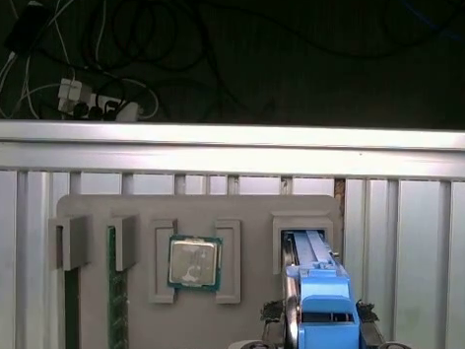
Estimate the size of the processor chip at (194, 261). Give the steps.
True size ≈ 3.6 cm
Opposite edges: (193, 287), (196, 237)
Apparent size = √((196 − 193)² + (287 − 237)²) = 50 px
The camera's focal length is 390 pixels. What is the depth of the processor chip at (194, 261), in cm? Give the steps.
Depth = focal length × true size ÷ apparent size = 390 × 3.6 ÷ 50 = 28.1 cm
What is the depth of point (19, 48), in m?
1.118
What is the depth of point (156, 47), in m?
1.106
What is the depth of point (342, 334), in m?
0.129
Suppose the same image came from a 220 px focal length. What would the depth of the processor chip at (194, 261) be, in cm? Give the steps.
Depth = focal length × true size ÷ apparent size = 220 × 3.6 ÷ 50 = 15.8 cm
